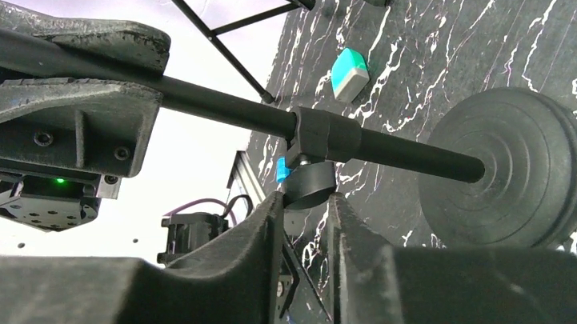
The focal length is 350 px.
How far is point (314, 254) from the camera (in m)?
0.412
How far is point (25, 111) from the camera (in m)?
0.114
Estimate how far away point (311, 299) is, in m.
0.405
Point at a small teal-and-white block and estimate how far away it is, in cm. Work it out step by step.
Position in the image: (350, 78)
Edges: (334, 97), (362, 56)
Size in the image = √((362 − 334)² + (97 − 56)²) = 50 px
True size ≈ 5.4 cm
Depth = focal length × true size / size in the image = 350 × 5.4 / 50 = 37.8 cm
